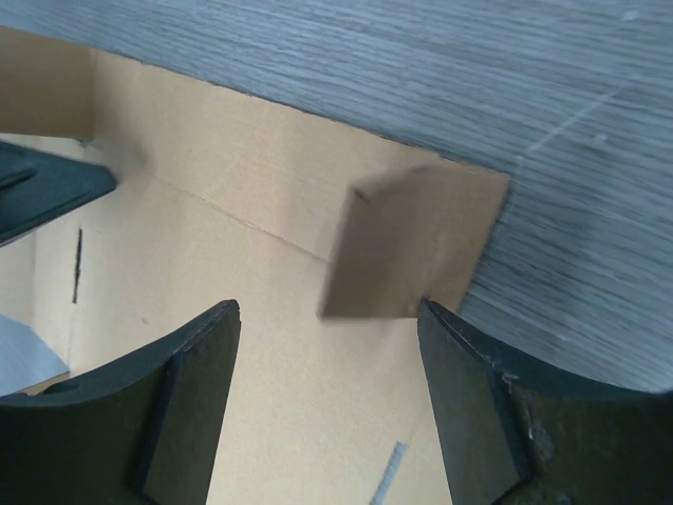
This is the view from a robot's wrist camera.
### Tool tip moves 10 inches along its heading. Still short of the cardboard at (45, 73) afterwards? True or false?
False

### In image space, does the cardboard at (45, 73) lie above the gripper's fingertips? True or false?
True.

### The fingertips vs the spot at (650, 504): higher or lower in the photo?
The fingertips are higher in the photo.

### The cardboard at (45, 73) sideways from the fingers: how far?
That's 6.4 inches to the left.

